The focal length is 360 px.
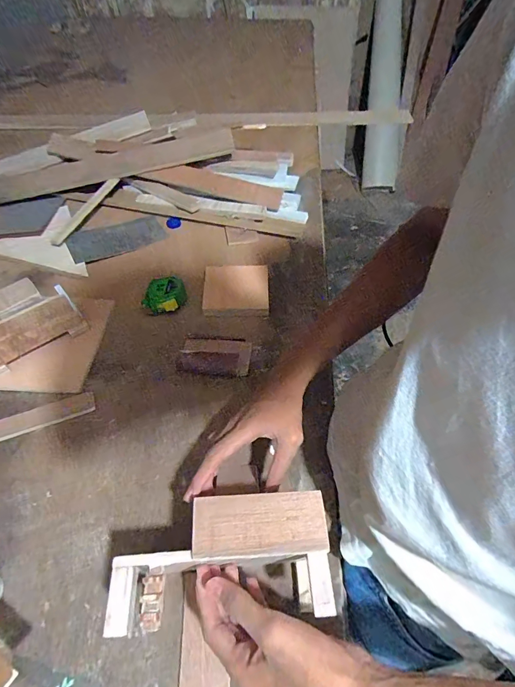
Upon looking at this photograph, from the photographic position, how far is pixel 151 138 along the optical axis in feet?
2.76

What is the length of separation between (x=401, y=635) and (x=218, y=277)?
0.58 meters

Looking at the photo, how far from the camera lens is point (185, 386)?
0.55 m

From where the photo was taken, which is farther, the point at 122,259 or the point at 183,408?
the point at 122,259

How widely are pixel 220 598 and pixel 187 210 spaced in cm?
72.2

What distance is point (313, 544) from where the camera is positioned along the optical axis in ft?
1.02

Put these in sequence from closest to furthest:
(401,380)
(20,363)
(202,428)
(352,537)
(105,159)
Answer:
(401,380) → (352,537) → (202,428) → (20,363) → (105,159)

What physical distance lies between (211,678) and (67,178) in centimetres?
95.4

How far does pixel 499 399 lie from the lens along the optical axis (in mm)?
215

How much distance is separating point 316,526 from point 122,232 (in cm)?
71.7

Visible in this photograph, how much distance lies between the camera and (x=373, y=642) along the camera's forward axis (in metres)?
0.43

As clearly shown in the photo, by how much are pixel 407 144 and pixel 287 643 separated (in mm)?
2570

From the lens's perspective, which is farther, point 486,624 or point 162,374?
point 162,374

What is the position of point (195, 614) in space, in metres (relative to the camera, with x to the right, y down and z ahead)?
(-0.065, 0.282, 0.379)

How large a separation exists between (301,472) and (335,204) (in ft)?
6.46

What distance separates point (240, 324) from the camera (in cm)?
62.0

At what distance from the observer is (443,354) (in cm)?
24.4

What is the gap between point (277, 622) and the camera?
0.27 m

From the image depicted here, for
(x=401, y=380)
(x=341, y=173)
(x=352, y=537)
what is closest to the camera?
(x=401, y=380)

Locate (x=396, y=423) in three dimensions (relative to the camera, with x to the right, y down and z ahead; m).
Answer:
(0.114, 0.066, 0.297)

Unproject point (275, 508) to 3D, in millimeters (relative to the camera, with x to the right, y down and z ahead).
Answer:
(16, 148, 325)

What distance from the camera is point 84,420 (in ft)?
1.71

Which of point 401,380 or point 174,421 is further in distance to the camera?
point 174,421
